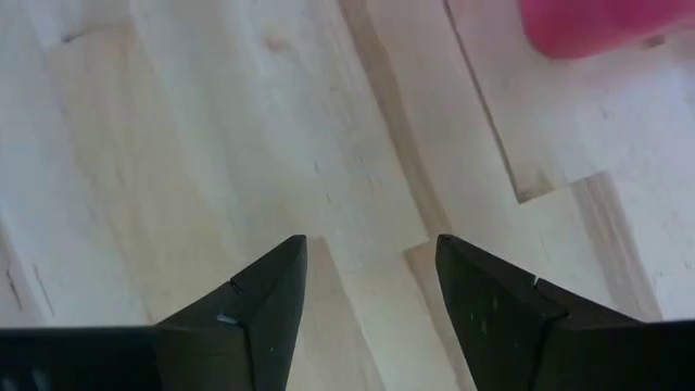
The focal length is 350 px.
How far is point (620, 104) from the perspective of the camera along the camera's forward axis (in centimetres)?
15.8

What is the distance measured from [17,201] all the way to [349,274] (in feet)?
0.506

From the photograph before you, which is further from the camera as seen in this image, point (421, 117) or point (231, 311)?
point (421, 117)

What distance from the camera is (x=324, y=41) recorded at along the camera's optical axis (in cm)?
15.7

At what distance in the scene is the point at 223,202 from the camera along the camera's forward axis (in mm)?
160

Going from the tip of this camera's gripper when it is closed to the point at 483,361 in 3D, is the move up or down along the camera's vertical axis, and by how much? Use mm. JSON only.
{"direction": "down", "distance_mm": 22}

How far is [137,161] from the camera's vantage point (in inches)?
6.25

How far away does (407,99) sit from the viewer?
0.158 metres

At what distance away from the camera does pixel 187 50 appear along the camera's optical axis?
15.7 cm

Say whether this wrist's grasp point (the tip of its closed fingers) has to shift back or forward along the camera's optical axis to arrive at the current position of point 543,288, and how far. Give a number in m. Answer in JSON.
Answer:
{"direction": "back", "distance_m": 0.036}

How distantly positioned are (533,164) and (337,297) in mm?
107

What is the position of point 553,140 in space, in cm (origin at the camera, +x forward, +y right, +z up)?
(15.9, 9.3, 2.5)

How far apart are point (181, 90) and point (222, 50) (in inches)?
1.00

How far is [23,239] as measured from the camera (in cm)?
16.0

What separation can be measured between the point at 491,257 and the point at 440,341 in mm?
87

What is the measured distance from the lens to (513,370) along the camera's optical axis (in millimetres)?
74

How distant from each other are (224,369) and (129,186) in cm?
14.0

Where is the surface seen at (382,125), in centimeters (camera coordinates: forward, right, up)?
(15.9, 1.6, 3.2)

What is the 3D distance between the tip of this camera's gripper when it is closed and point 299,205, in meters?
0.061

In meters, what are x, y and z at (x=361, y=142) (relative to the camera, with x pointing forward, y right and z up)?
(0.159, 0.006, 0.024)

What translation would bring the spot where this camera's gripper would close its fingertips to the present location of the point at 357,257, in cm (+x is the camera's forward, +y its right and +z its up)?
(5.1, -0.6, -0.9)

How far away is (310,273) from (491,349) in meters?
0.093

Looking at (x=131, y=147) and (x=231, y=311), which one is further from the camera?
(x=131, y=147)

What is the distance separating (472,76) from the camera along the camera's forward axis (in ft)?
0.518

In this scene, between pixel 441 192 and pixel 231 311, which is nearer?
pixel 231 311
